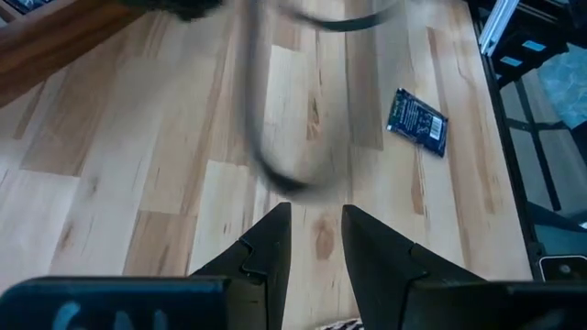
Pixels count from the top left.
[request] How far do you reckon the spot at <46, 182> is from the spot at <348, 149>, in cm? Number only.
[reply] 25.3
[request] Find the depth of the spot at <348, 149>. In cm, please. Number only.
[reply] 30.5
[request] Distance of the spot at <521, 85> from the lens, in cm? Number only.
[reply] 216.0
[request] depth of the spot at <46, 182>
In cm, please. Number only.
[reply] 21.0
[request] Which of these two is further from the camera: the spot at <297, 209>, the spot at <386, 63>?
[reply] spot at <386, 63>
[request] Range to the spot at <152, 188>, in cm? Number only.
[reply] 23.2
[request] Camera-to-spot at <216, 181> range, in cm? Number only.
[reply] 25.1
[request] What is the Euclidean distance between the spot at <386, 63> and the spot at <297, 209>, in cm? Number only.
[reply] 22.5
